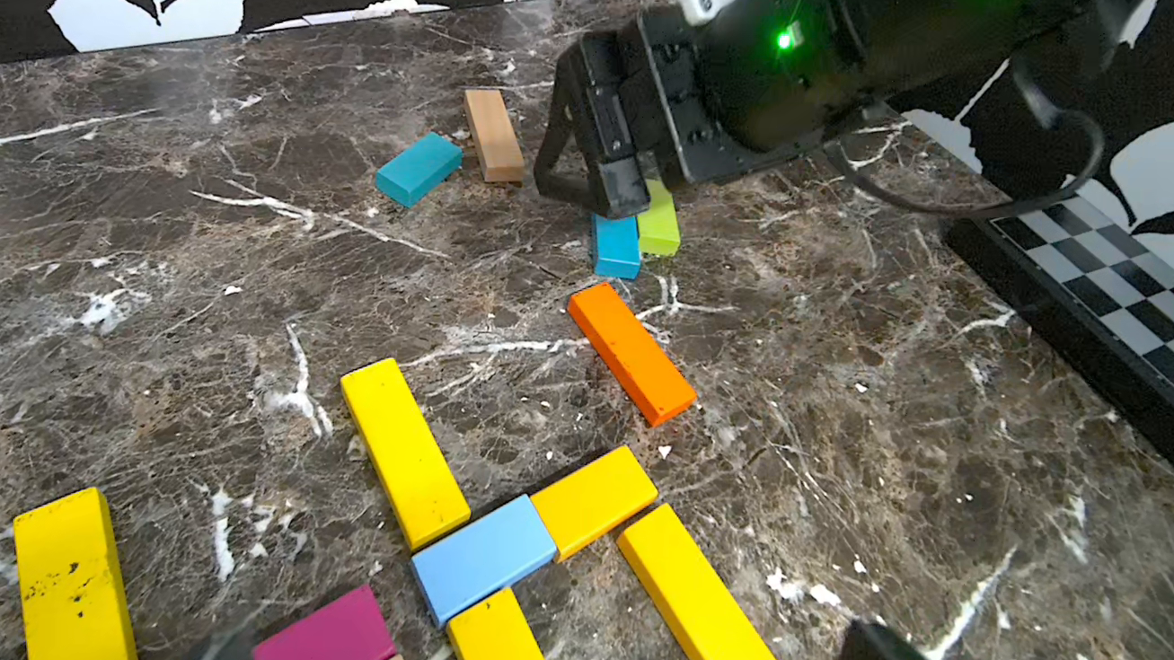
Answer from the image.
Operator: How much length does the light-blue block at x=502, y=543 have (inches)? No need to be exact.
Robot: 2 inches.
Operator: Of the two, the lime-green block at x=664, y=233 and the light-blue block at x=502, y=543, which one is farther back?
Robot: The lime-green block.
